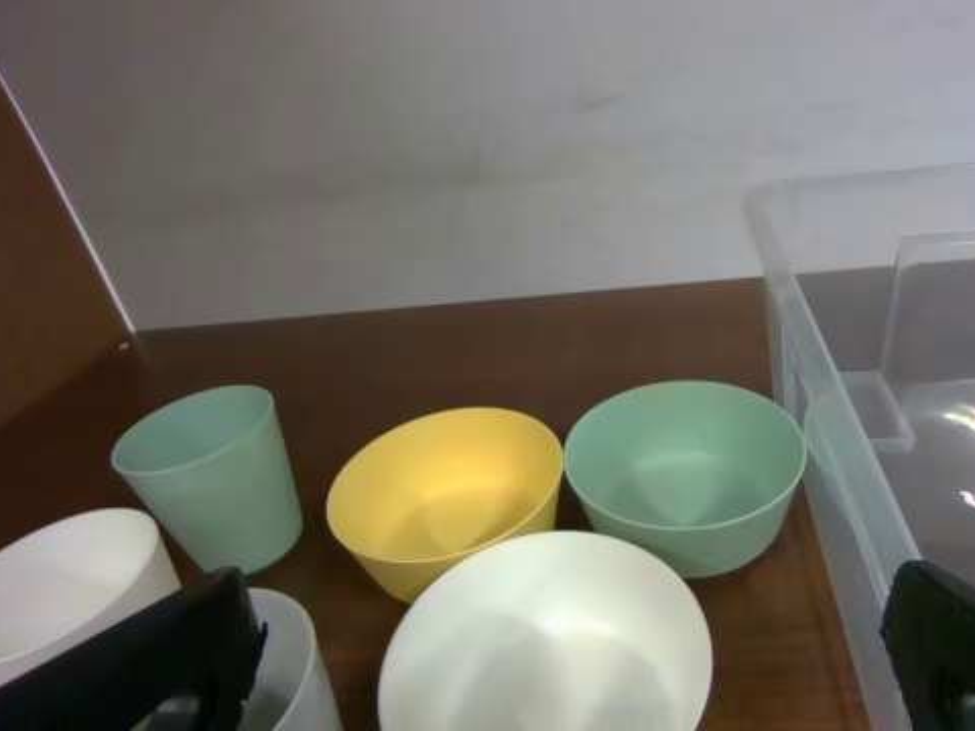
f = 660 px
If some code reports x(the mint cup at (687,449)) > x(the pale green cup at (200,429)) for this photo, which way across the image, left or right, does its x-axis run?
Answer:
right
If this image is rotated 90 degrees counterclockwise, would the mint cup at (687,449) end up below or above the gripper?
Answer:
above
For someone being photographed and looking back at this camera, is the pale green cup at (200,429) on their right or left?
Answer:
right
